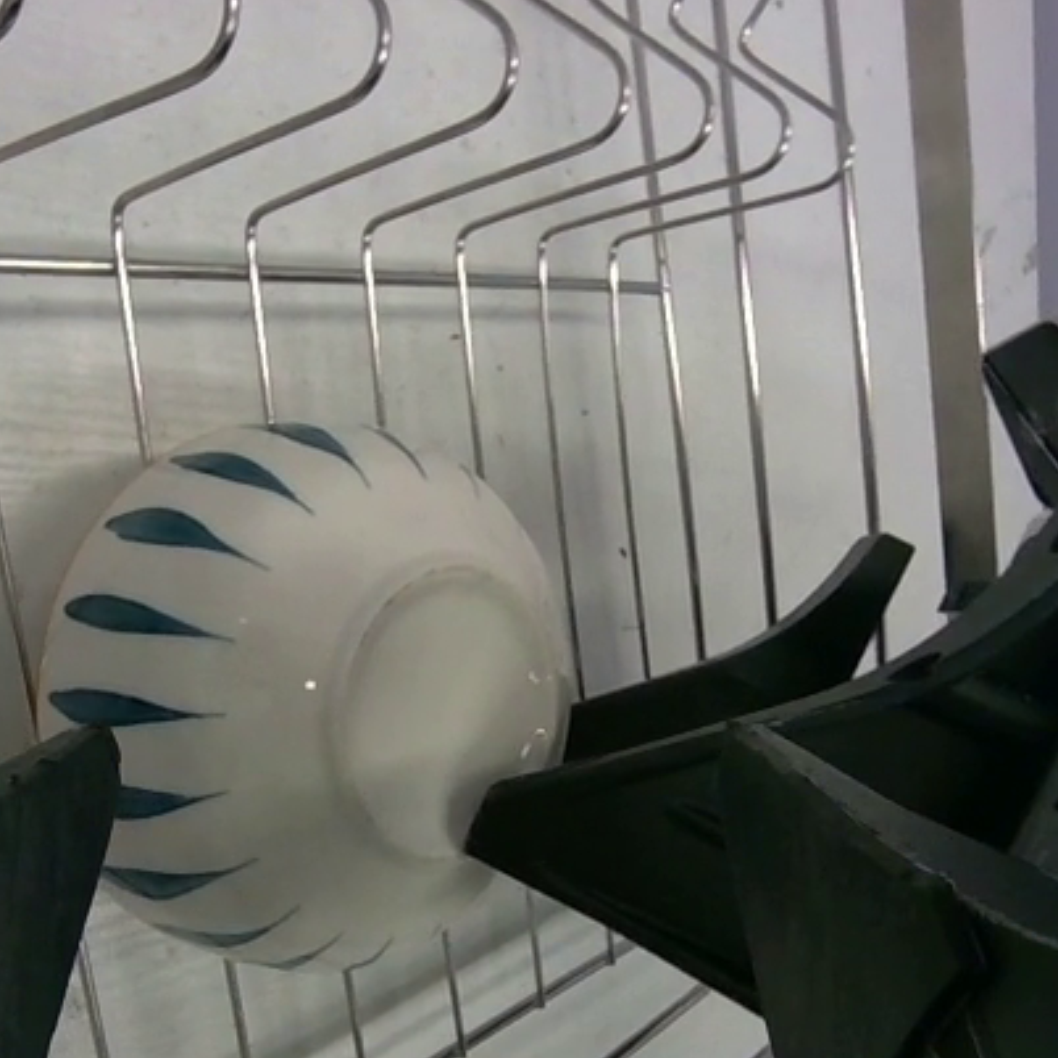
Question: Give me the range from the camera to the bowl. Report lengths in inches. Roughly is fine.
Answer: It's 7 inches away.

Question: Judging by the image, how wide do you think the bowl is, in inches? Roughly is fine.
Answer: About 3 inches.

